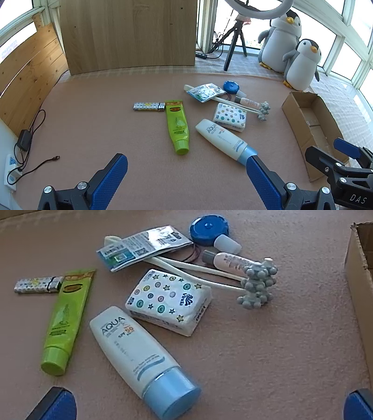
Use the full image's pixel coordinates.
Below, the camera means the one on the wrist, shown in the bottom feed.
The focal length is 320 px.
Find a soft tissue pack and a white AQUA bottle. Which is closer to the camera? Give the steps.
Soft tissue pack: at (168, 303), depth ≈ 31.3 cm
White AQUA bottle: at (135, 352), depth ≈ 28.3 cm
Depths: 28.3 < 31.3
Answer: white AQUA bottle
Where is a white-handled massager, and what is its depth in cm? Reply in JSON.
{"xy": [256, 285], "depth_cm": 30.2}
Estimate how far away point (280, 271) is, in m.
0.36
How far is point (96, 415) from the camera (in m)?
0.28
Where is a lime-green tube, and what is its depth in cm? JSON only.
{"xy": [66, 324], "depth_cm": 33.3}
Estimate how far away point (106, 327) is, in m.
0.31
